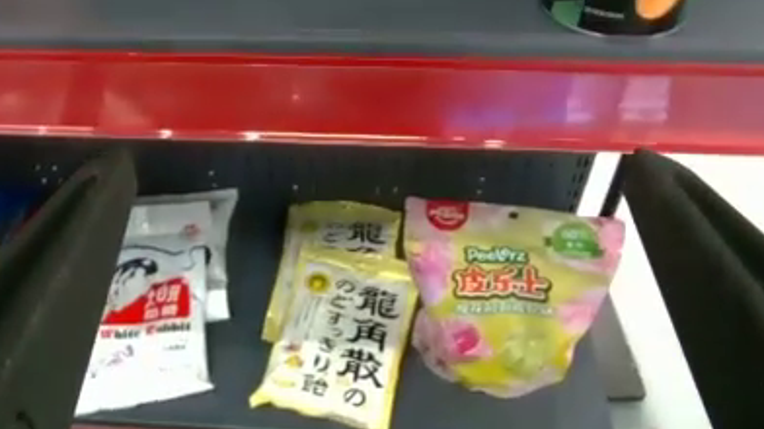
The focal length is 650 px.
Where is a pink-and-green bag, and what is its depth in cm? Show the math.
Location: (509, 301)
Opposite edges: (419, 294), (600, 309)
Apparent size = √((600 - 419)² + (309 - 294)²) = 182 px
True size ≈ 15.3 cm
Depth = focal length · true size / apparent size = 650 · 15.3 / 182 = 54.6 cm
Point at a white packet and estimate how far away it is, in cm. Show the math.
Location: (152, 320)
Opposite edges: (141, 208), (143, 403)
Apparent size = √((143 - 141)² + (403 - 208)²) = 195 px
True size ≈ 21.1 cm
Depth = focal length · true size / apparent size = 650 · 21.1 / 195 = 70.3 cm
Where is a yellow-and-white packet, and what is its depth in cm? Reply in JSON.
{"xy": [345, 338], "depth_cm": 64.5}
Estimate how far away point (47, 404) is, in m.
0.088
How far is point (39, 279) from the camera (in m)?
0.091
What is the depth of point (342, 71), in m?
0.280
